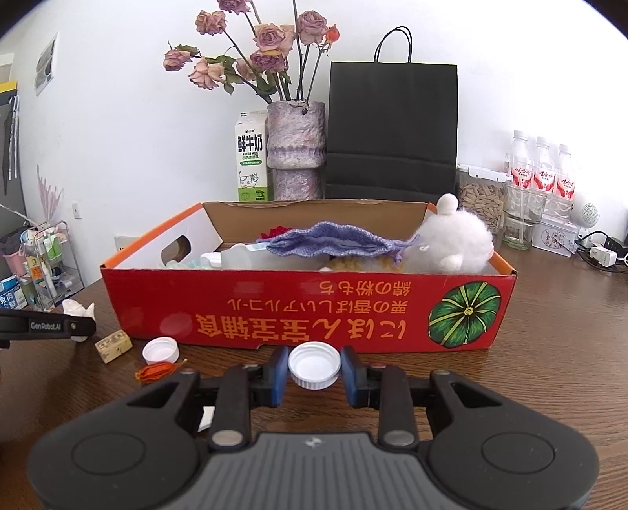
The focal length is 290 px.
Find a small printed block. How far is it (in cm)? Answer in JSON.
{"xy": [114, 345], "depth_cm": 20.0}
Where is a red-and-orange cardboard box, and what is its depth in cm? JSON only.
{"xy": [275, 310], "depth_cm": 19.6}
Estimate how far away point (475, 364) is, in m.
0.196
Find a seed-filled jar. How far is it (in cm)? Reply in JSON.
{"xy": [481, 200], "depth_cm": 47.7}
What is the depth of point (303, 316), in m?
0.198
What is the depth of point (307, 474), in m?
0.046
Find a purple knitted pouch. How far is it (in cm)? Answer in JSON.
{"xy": [334, 239], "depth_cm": 18.8}
